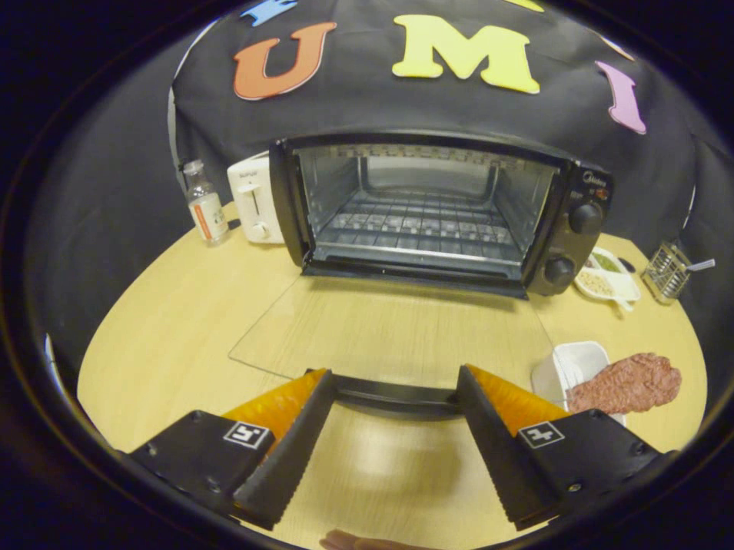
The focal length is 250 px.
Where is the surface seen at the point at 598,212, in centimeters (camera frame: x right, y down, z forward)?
(21.4, -7.1, 14.7)

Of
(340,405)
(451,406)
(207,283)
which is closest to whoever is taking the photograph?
(451,406)

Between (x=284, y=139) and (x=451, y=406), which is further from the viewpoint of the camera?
(x=284, y=139)

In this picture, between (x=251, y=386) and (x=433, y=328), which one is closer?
(x=251, y=386)

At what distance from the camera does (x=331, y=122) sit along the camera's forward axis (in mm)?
501

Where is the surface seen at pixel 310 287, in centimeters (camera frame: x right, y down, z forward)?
(-7.1, 1.8, 30.6)

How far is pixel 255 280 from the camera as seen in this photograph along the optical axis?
32.8cm

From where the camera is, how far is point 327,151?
0.672 feet

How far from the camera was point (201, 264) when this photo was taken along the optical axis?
37.9 cm

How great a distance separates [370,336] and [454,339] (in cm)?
8.5

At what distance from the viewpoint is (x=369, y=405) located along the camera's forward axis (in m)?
0.147

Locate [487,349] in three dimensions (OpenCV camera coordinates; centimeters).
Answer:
(11.8, 8.6, 21.4)

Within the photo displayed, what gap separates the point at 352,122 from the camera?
0.494m

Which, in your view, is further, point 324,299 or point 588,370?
point 324,299

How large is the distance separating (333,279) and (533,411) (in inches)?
10.82

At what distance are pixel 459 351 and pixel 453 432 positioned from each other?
3.68 inches

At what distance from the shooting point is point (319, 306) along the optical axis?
278 mm

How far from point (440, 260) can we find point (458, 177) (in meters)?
0.249

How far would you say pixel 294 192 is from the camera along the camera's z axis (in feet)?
0.790

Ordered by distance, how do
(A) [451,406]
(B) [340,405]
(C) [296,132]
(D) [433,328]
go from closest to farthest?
1. (A) [451,406]
2. (B) [340,405]
3. (D) [433,328]
4. (C) [296,132]

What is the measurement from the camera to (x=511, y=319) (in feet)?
0.790

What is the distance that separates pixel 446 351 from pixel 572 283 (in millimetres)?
252

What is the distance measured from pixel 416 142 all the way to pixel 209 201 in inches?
14.72
